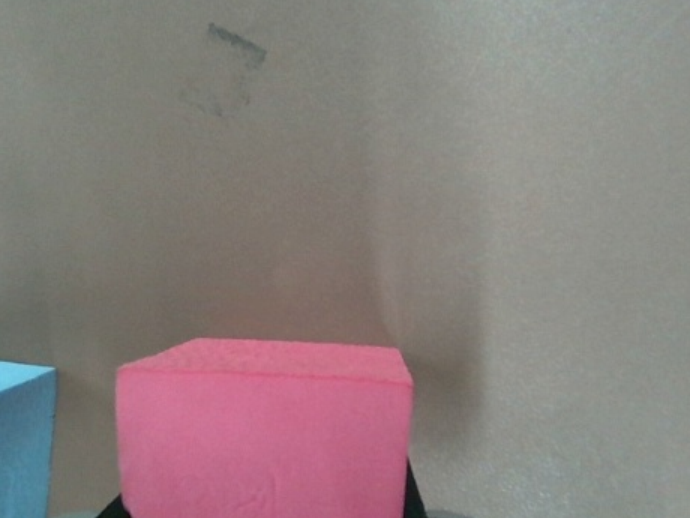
Tell me the distance from the viewpoint to point (164,44). (Unit: cm)
=> That's 17.6 cm.
Which is farther away in this picture, point (233,407) or point (578,63)?
=> Point (578,63) is the farther one.
Give an estimate of the distance between point (389,449) and point (71,198). (Unit: cm)
=> Around 12.8 cm, point to point.
Find the depth of point (296,410). (Unit: cm)
=> 11.1 cm, roughly.
Tell me the distance from the viewpoint to point (107,198). (Unit: cm)
=> It's roughly 17.7 cm from the lens.
If I'm looking through this camera, how far away is point (71,198)? (Unit: cm)
=> 17.8 cm from the camera.
Report the depth value at point (389,449). (Unit: cm)
=> Estimated at 11.2 cm.
